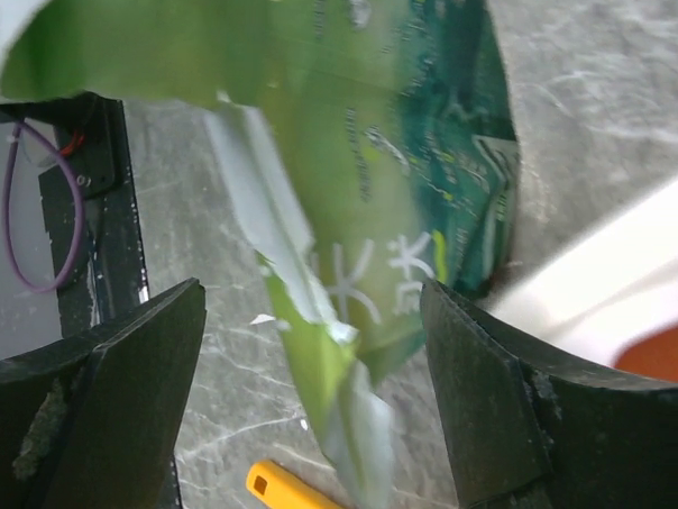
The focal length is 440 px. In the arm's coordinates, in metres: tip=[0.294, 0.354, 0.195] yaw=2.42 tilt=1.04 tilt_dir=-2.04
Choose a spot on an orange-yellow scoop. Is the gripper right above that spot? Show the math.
Orange-yellow scoop: at (280, 489)
Where the gripper would land: (311, 291)
Gap right in the picture ≈ -0.099 m
Gap up in the picture ≈ -0.143 m
Picture right, in the arm's axes = (cos(yaw), sin(yaw)) = (cos(2.42), sin(2.42)) = (-0.751, 0.661)
Picture up, in the arm's axes = (-sin(yaw), cos(yaw)) = (-0.661, -0.751)
Move = gap right · picture right + gap up · picture up = -0.099 · (-0.751, 0.661) + (-0.143) · (-0.661, -0.751) = (0.169, 0.042) m
Goal = tip + move = (0.294, 0.354) + (0.169, 0.042) = (0.463, 0.396) m
Distance to move = √(0.169² + 0.042²) = 0.174 m
Lined up (within 0.02 m)? 0.174 ≥ 0.02, so no
